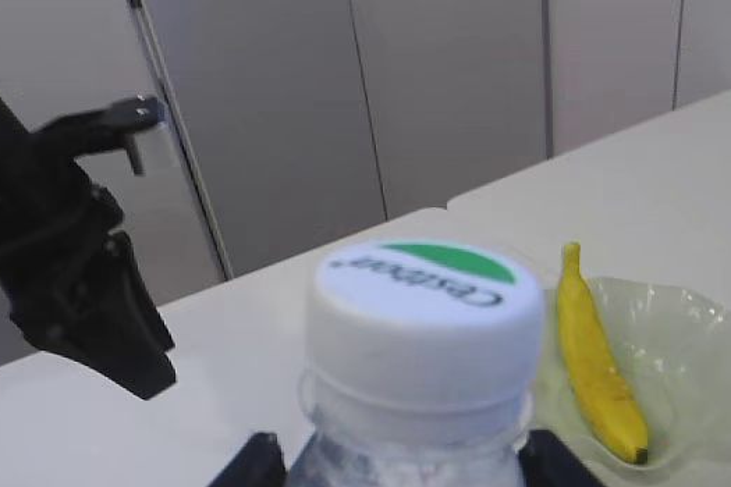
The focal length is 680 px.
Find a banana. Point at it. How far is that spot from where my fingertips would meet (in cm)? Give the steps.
Where the fingertips would meet: at (398, 450), depth ≈ 12.1 cm
Banana: at (598, 365), depth ≈ 56.7 cm
Ahead = object depth - fingertip depth = 56.7 - 12.1 = 44.6 cm
Right of the fingertips ≈ 16.1 cm
Down from the fingertips ≈ 2.3 cm
Straight-line distance = √(ahead² + right² + down²) = √(44.6² + 16.1² + 2.3²) = 47.5 cm
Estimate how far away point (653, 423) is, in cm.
55.2
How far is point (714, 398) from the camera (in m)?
0.54
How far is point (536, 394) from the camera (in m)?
0.60
